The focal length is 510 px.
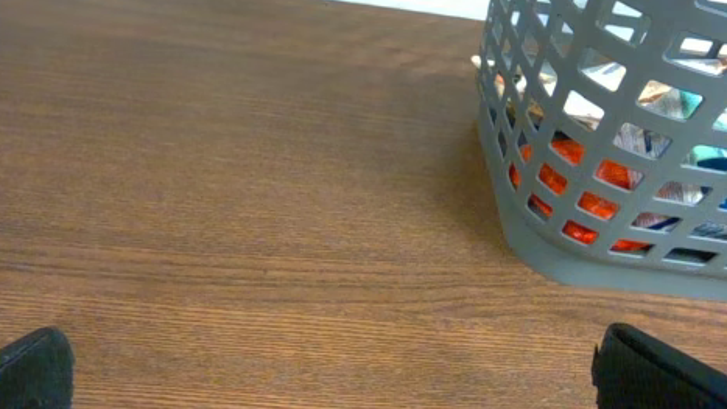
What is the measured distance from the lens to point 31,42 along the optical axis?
42.0cm

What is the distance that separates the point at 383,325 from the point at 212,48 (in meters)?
0.315

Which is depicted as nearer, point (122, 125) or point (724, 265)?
point (724, 265)

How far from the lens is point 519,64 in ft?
0.996

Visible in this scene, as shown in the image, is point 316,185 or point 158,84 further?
point 158,84

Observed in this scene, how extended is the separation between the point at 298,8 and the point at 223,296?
1.258 feet

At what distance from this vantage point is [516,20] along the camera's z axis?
1.116ft

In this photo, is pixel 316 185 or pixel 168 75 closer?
pixel 316 185

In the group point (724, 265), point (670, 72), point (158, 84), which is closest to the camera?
point (670, 72)

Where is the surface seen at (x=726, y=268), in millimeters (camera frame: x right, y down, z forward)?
(213, 37, 301)

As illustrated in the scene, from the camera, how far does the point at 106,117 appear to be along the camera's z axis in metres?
0.366

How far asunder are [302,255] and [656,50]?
207 millimetres

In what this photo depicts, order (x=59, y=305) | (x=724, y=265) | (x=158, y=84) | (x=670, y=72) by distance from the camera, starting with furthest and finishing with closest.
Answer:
(x=158, y=84), (x=724, y=265), (x=59, y=305), (x=670, y=72)

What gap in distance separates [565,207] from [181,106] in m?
0.287

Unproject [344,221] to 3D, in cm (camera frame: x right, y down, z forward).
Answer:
(-1.3, 1.1, 33.1)

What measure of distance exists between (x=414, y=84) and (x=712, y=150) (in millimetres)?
268

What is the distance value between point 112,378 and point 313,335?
0.318 feet

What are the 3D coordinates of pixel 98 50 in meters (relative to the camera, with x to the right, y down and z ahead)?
(-0.232, -0.135, 0.429)

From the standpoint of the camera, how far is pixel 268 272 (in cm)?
29.2

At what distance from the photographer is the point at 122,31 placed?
1.497 feet

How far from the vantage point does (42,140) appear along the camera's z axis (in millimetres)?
337

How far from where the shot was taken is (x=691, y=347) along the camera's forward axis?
30.4 cm

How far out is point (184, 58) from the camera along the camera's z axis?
440 millimetres
